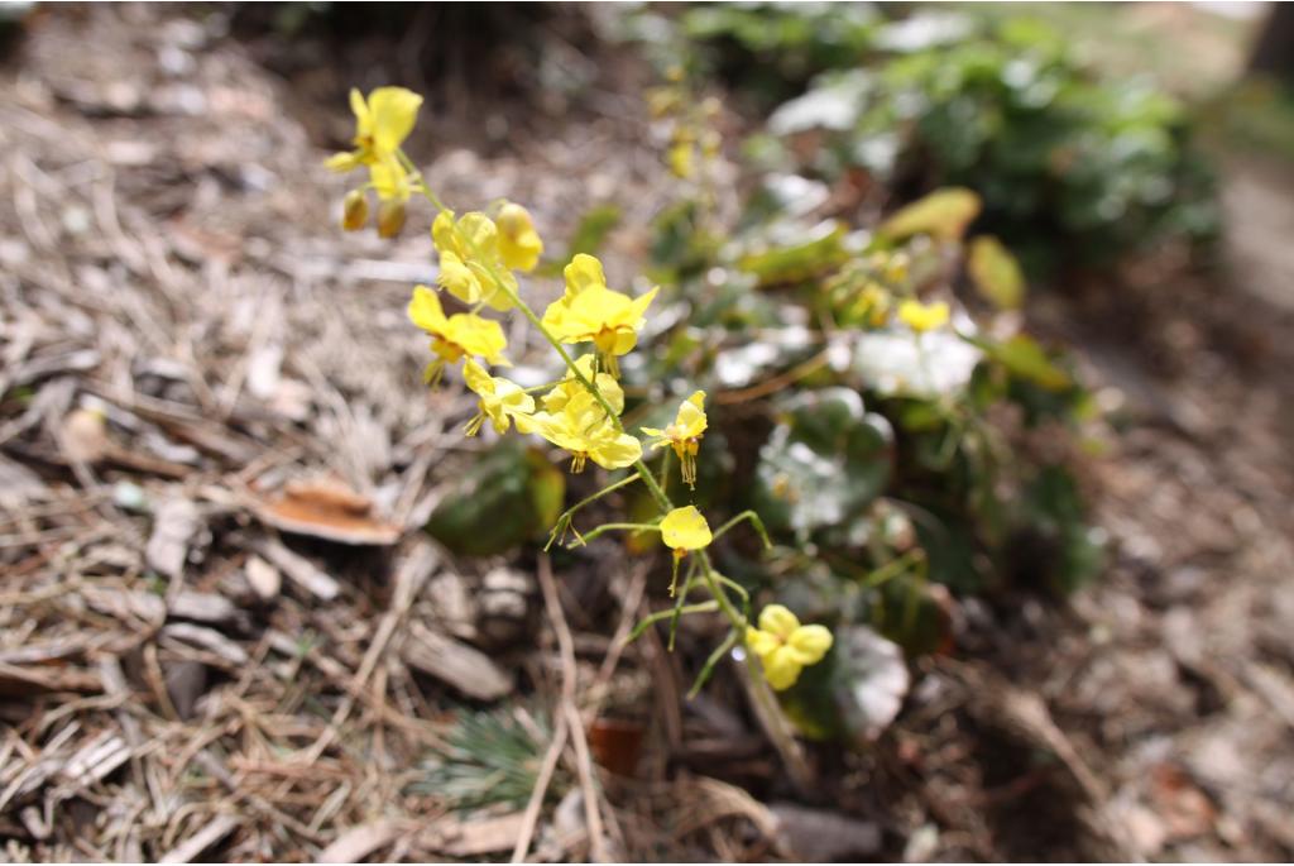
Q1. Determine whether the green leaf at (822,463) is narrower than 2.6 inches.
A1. Yes.

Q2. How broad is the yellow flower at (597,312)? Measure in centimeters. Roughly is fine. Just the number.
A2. 2

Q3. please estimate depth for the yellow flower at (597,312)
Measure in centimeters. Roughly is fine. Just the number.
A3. 27

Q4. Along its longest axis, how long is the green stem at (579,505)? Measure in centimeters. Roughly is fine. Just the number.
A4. 3

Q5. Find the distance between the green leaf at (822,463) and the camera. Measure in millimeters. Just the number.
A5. 383

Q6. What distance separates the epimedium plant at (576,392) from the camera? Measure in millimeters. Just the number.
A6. 278

